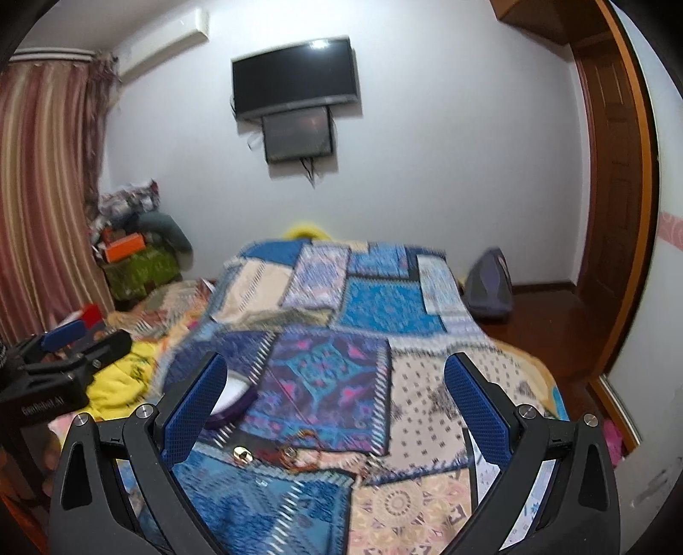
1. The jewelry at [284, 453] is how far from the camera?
0.27 m
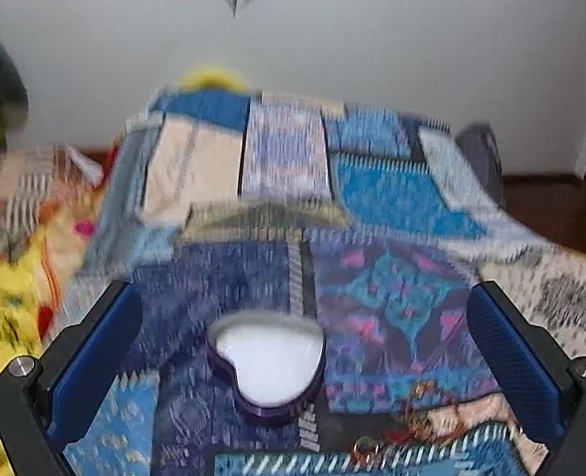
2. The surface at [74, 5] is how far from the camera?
1.15 m
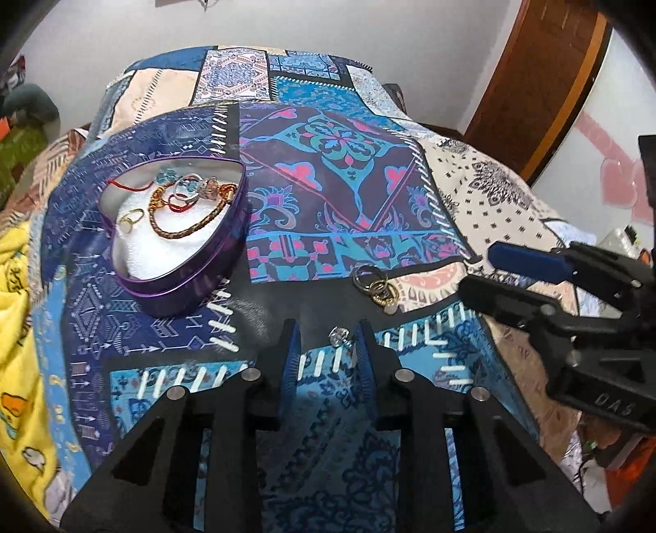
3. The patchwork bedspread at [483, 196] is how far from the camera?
0.24 m
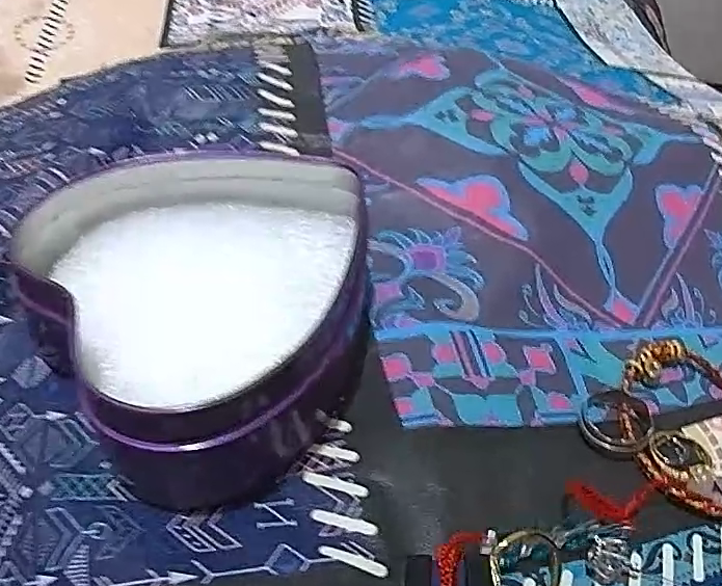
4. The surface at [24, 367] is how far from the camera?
0.16 m
